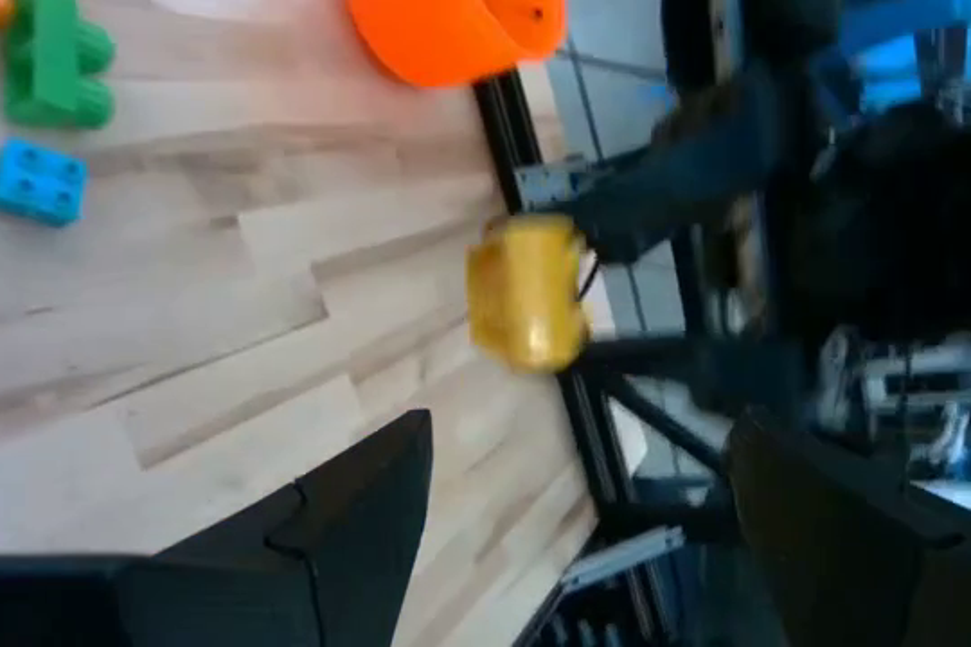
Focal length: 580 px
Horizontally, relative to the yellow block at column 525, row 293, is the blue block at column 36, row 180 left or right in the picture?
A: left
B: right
A
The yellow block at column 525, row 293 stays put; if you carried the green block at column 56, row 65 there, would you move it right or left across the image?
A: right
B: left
A
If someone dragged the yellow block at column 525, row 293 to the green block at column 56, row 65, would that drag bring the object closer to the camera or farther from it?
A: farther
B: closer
A
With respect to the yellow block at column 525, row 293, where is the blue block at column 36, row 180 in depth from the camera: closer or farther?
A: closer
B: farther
B
